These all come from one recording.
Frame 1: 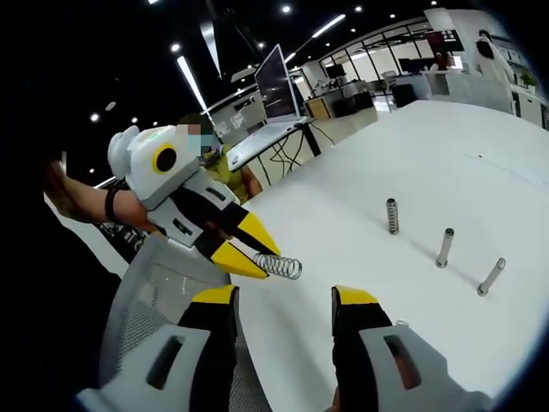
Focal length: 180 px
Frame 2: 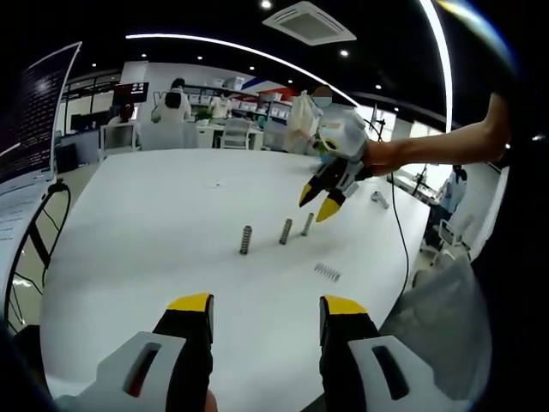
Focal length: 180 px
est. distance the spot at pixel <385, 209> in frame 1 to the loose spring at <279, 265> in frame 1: 22.9 centimeters.
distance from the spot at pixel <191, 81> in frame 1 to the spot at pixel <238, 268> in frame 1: 453.3 centimeters.
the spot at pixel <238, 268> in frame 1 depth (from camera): 14.0 centimeters.
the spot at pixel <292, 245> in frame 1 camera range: 32.2 centimeters.
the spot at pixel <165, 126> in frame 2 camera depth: 97.9 centimeters.
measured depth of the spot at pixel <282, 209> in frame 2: 52.7 centimeters.
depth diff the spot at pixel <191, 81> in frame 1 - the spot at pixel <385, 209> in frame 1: 267.2 centimeters.
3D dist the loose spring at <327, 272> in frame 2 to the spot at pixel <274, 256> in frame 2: 10.8 centimeters.
